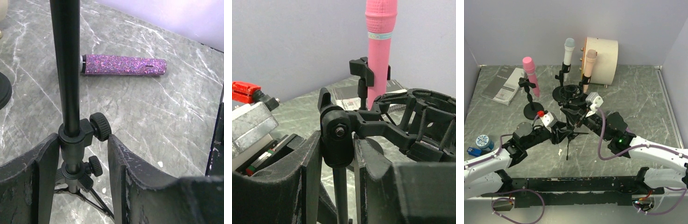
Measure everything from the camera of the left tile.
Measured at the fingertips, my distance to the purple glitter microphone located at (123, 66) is 31 centimetres.
